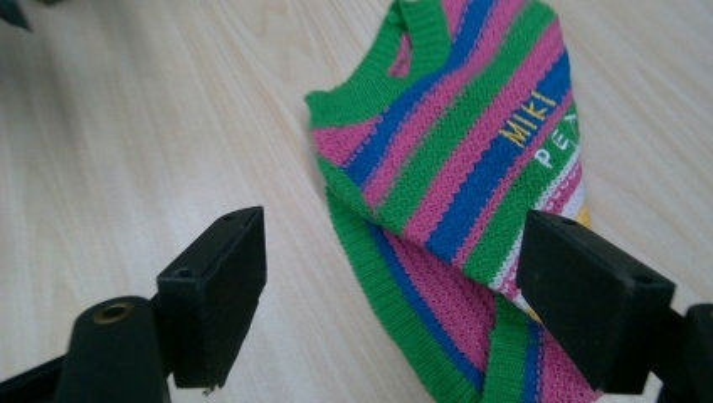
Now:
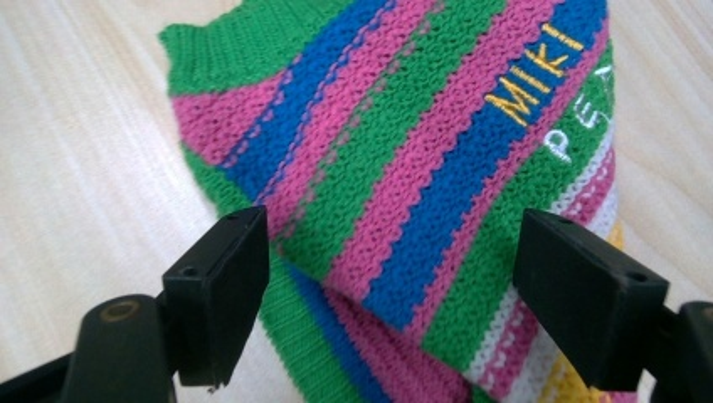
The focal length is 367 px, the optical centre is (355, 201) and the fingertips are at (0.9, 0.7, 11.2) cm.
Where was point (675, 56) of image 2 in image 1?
[624, 113]
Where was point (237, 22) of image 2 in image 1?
[351, 89]
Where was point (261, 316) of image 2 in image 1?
[353, 268]
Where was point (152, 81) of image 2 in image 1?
[290, 124]
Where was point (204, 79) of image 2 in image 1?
[332, 119]
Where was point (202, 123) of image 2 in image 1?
[331, 142]
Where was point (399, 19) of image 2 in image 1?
[446, 87]
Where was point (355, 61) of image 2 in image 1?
[421, 110]
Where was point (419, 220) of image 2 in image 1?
[459, 201]
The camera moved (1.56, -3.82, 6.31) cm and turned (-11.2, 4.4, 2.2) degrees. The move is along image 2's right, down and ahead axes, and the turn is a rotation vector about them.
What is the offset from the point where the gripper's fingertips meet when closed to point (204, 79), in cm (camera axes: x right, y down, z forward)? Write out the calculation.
Same point in image 1: (332, 119)
Lens distortion: small
Without the rotation = (332, 119) rotated by (11.2, -4.4, -2.2) degrees = (296, 40)
Parallax in x = 296 − 204 = 92 px
Pixels from centre = 296 − 355 = -59 px
Depth = (focal length × move right − pixels from centre × move ahead) ÷ parallax = (367 × 1.56 − (-59) × 6.31) ÷ 92 = (572.52 − (-372.29)) ÷ 92 = 944.81 ÷ 92 = 10.3 cm
Right of the camera = (x − centre x) × depth ÷ focal length = (204 − 355) × 10.3 ÷ 367 = -4.2 cm
Down from the camera = (y − centre y) × depth ÷ focal length = (79 − 201) × 10.3 ÷ 367 = -3.4 cm
Offset = (right, down, depth) − fingertips = (-4.2, -3.4, 10.3) − (0.9, 0.7, 11.2) = (-5.1, -4.1, -0.9) cm
Between the fingers? no
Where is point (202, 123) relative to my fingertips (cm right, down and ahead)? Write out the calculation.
Same point in image 1: (331, 142)
Lens distortion: small
Without the rotation = (331, 142) rotated by (11.2, -4.4, -2.2) degrees = (297, 66)
Parallax in x = 297 − 202 = 95 px
Pixels from centre = 297 − 355 = -58 px
Depth = (focal length × move right − pixels from centre × move ahead) ÷ parallax = (367 × 1.56 − (-58) × 6.31) ÷ 95 = (572.52 − (-365.98)) ÷ 95 = 938.5 ÷ 95 = 9.9 cm
Right of the camera = (x − centre x) × depth ÷ focal length = (202 − 355) × 9.9 ÷ 367 = -4.1 cm
Down from the camera = (y − centre y) × depth ÷ focal length = (123 − 201) × 9.9 ÷ 367 = -2.1 cm
Offset = (right, down, depth) − fingertips = (-4.1, -2.1, 9.9) − (0.9, 0.7, 11.2) = (-5.0, -2.8, -1.3) cm
Between the fingers? no
